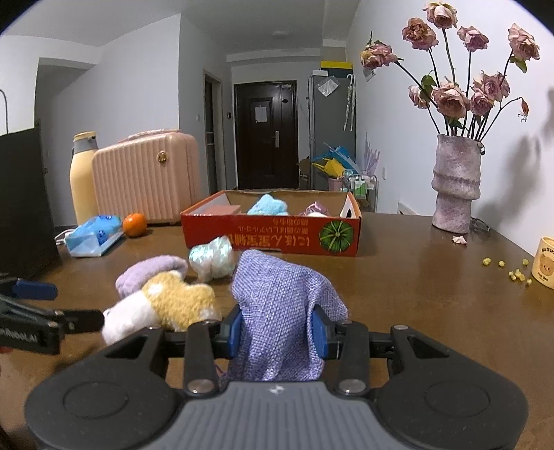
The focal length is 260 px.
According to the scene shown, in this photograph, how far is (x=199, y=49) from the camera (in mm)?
2592

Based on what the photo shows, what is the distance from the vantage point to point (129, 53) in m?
2.066

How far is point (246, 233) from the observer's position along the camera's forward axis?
0.448 meters

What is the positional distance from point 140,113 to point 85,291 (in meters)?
2.959

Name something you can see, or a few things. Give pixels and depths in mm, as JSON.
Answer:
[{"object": "red cardboard box", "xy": [270, 235], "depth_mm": 442}, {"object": "wooden table", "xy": [416, 277], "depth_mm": 361}, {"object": "purple woven cloth", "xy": [277, 305], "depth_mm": 128}]

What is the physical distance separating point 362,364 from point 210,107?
4.328 metres

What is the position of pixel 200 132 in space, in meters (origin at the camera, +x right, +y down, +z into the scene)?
(-1.039, -1.576, 3.095)

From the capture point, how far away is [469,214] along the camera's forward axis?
519 millimetres

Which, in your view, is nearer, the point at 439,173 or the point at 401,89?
the point at 439,173

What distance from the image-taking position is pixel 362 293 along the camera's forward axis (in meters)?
0.331

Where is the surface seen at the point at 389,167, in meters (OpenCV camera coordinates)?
(0.803, -0.594, 1.674)

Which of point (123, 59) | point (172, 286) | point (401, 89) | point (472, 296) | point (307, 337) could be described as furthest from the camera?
point (123, 59)

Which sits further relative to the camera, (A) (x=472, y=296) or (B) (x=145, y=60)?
(B) (x=145, y=60)

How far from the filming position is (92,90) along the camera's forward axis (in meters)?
2.264

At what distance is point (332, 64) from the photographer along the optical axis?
8.311 feet

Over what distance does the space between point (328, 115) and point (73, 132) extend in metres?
3.506

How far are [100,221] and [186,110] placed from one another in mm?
2711

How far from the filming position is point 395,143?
1501mm
